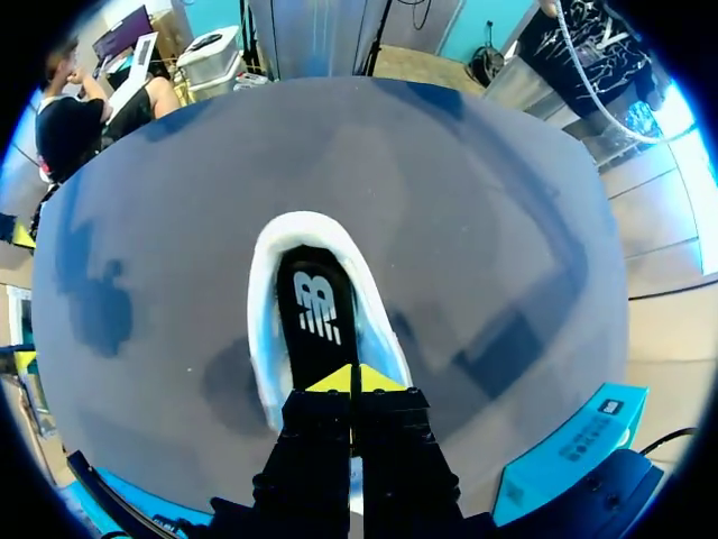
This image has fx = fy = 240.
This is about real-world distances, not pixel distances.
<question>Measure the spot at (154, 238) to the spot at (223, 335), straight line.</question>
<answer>6.2 in.</answer>
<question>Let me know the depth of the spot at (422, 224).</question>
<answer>10.0 in.</answer>
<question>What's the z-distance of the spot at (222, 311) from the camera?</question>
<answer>8.4 in.</answer>
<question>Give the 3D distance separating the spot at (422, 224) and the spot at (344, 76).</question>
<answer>10.9 in.</answer>
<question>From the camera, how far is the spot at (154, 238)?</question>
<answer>8.3 in.</answer>
